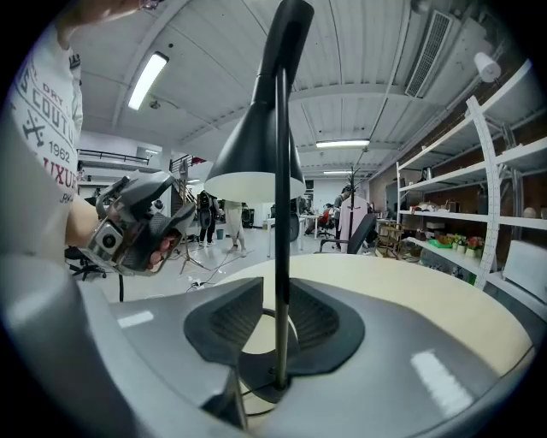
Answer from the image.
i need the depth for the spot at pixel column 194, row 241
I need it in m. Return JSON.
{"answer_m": 3.20}
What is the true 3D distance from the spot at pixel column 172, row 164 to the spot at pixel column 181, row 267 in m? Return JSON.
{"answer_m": 8.25}
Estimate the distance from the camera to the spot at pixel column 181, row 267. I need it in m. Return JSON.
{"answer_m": 1.77}
